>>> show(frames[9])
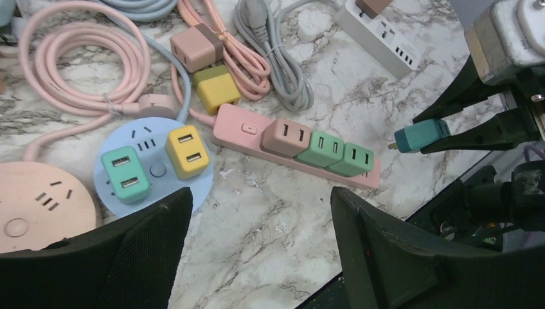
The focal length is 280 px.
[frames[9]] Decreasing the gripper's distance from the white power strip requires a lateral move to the right.
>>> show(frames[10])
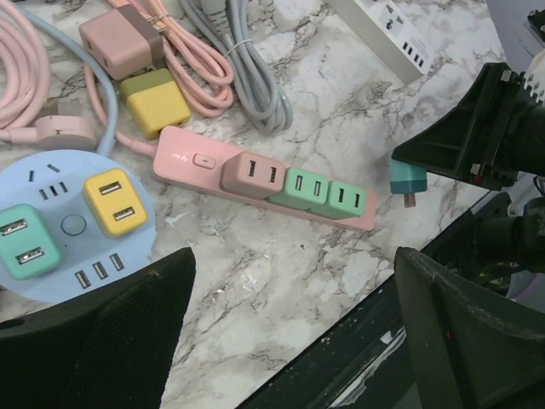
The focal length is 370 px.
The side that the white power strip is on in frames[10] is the right.
